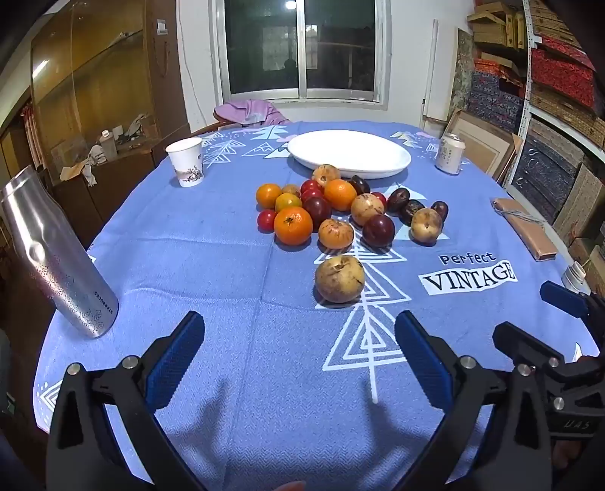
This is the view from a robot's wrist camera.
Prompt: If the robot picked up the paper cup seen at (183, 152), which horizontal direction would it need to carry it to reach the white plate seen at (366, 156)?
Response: right

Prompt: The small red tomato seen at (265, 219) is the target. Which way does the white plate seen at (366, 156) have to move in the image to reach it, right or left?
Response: left

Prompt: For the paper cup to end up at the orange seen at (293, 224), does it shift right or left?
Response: right

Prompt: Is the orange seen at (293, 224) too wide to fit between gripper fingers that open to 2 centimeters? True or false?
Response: true

